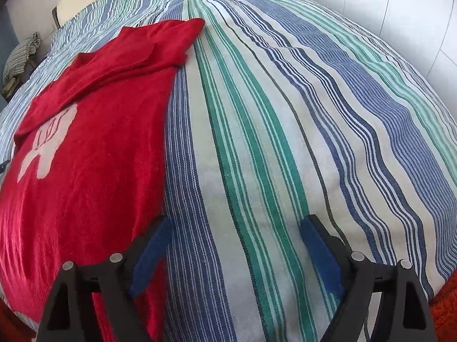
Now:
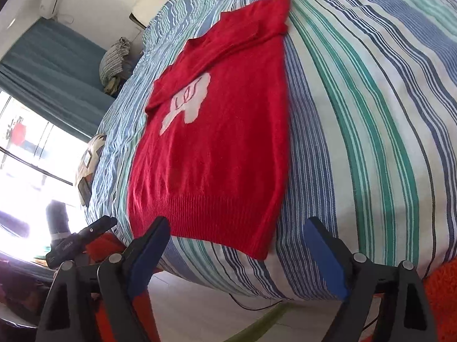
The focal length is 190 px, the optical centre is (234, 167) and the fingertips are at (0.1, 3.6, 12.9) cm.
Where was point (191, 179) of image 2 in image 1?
[41, 268]
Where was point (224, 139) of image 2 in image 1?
[71, 220]
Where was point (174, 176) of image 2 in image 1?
[26, 254]
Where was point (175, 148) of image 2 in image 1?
[24, 214]
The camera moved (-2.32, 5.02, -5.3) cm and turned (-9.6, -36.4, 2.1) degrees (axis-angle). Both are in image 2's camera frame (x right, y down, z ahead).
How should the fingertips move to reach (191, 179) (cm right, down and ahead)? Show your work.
Match in image 1: (41, 268)
Lens distortion: too large to triangulate
Depth by eye ≈ 20.6 cm
Right of the camera = (x − centre x) × depth / focal length = (191 − 234) × 20.6 / 190 = -4.7 cm
Down from the camera = (y − centre y) × depth / focal length = (179 − 167) × 20.6 / 190 = 1.3 cm
Offset = (right, down, depth) − fingertips = (-4.7, 1.3, 20.6) − (0.1, 3.6, 12.9) = (-4.8, -2.3, 7.7) cm
Between the fingers? no
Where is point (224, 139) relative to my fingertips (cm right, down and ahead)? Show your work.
Match in image 1: (71, 220)
Lens distortion: too large to triangulate
Depth by eye ≈ 20.1 cm
Right of the camera = (x − centre x) × depth / focal length = (224 − 234) × 20.1 / 190 = -1.1 cm
Down from the camera = (y − centre y) × depth / focal length = (139 − 167) × 20.1 / 190 = -3.0 cm
Offset = (right, down, depth) − fingertips = (-1.1, -3.0, 20.1) − (0.1, 3.6, 12.9) = (-1.2, -6.6, 7.2) cm
Between the fingers? no
